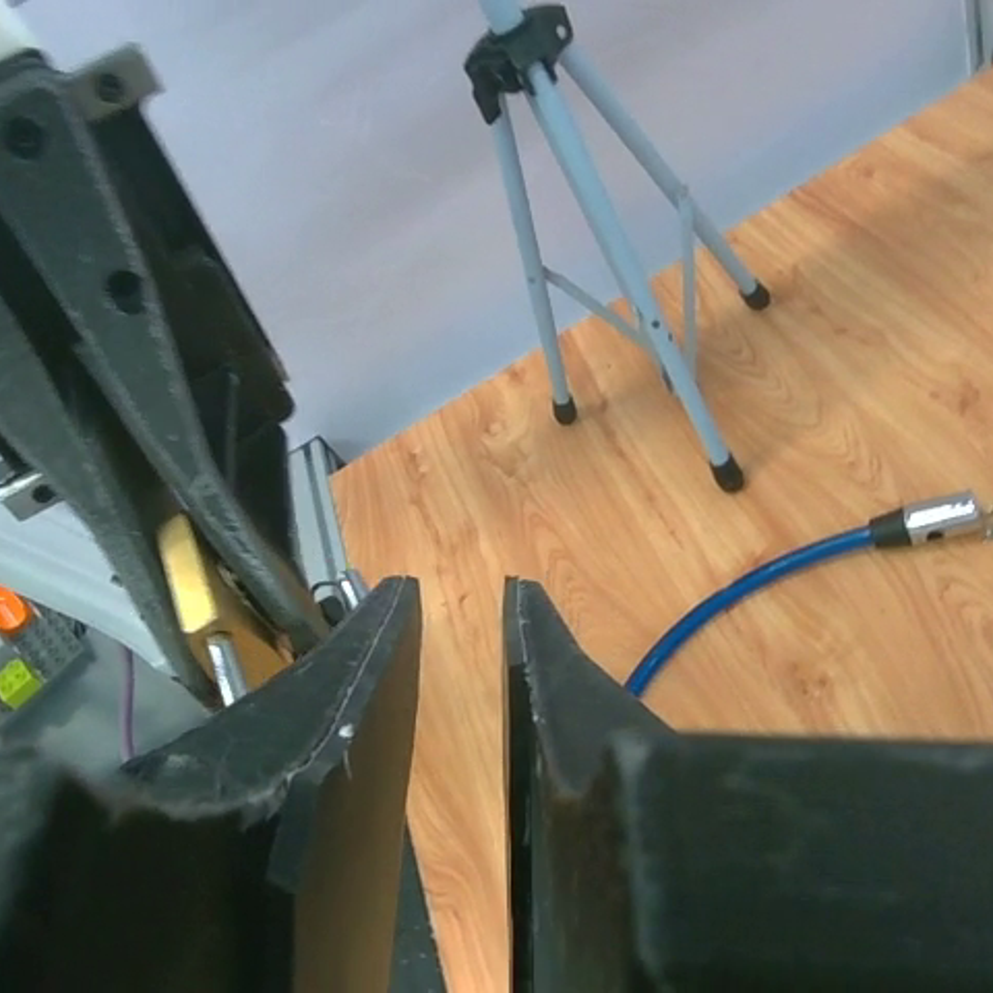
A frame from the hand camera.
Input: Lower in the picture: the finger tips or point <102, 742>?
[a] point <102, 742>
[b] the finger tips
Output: a
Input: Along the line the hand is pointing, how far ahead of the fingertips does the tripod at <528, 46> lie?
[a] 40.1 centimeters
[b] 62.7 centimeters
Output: a
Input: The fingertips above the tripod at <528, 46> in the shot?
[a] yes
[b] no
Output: b
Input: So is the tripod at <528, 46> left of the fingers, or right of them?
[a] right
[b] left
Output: a
